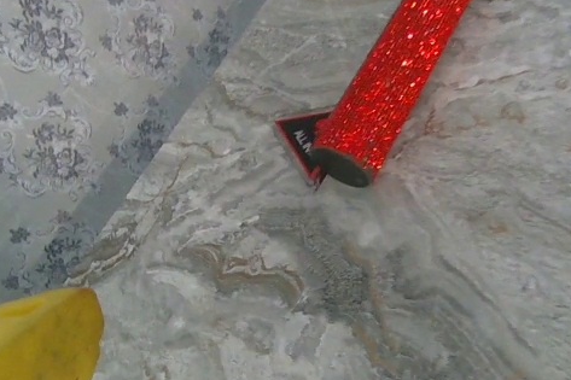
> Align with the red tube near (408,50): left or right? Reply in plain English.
Right, judging by the image.
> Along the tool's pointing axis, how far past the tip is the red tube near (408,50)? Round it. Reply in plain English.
8 inches ahead.
